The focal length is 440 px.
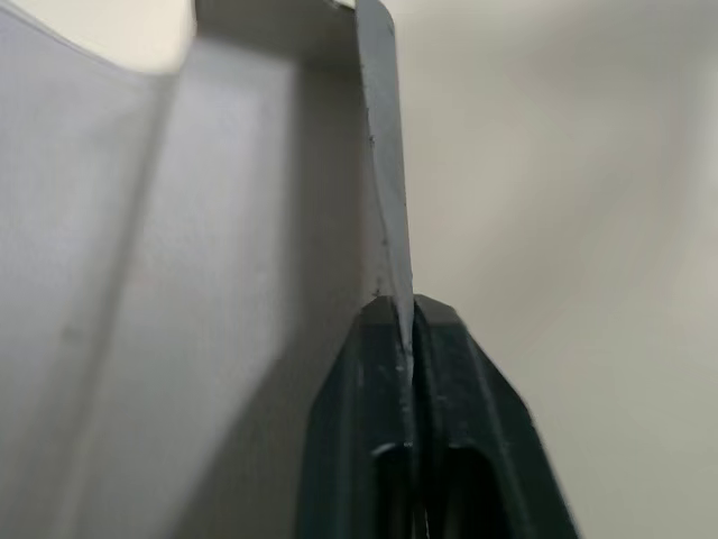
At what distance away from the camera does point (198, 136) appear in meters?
0.120

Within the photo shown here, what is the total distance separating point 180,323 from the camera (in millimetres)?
94

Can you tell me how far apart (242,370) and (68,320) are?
3.8 cm

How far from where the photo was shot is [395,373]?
65 mm

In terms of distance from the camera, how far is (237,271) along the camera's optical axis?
103 millimetres

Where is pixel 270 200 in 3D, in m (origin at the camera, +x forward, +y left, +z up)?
(0.116, 0.023, 0.018)

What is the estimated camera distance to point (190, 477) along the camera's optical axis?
0.078 meters

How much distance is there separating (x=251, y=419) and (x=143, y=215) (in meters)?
0.056

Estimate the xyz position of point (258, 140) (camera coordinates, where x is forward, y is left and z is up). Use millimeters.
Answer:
(124, 28, 37)

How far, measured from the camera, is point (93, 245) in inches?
3.92

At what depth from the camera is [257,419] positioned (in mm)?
84

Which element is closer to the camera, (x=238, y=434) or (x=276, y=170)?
(x=238, y=434)

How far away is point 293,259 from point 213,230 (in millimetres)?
21

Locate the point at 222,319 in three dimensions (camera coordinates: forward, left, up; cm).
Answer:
(9.6, 3.0, -1.0)

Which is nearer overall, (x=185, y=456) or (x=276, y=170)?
(x=185, y=456)

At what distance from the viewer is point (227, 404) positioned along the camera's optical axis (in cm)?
8.5

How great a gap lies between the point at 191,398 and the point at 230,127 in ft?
0.248

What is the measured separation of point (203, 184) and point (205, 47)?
0.050 m

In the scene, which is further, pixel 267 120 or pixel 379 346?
pixel 267 120

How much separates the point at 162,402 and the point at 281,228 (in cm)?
4.9

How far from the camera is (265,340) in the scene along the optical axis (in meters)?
0.095
